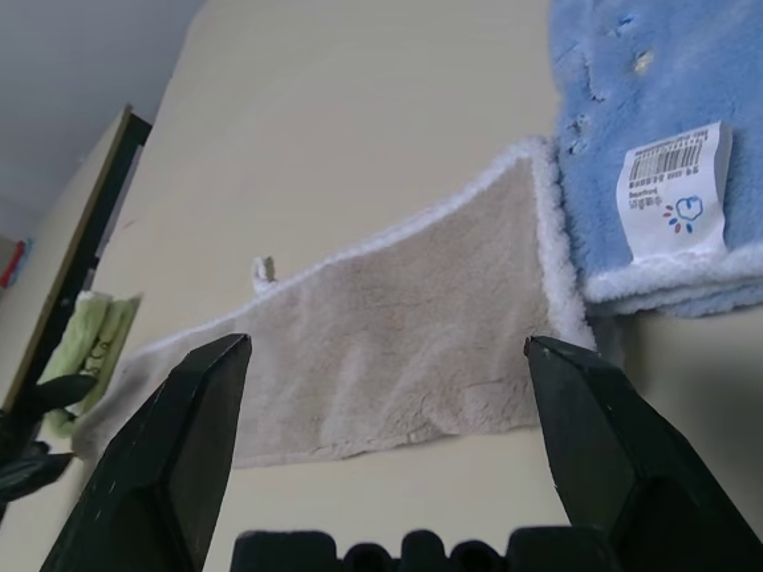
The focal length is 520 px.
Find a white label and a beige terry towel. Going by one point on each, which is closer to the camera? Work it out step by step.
White label: pixel (670, 190), depth ≈ 13.8 cm
Beige terry towel: pixel (386, 347), depth ≈ 25.2 cm
Comparison: 13.8 < 25.2
Closer: white label
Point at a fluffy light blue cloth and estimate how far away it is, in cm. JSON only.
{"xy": [652, 65], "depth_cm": 16.3}
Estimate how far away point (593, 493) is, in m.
0.088
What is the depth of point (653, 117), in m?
0.155
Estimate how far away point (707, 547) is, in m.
0.067
